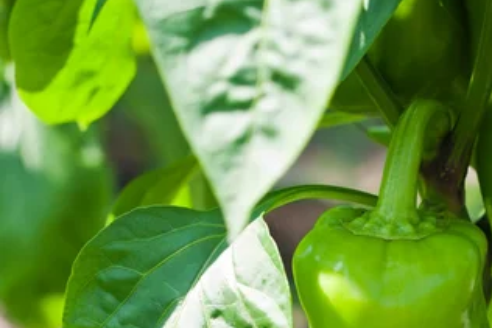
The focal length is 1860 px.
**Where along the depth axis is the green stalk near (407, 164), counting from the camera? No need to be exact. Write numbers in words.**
Forty-five centimetres.

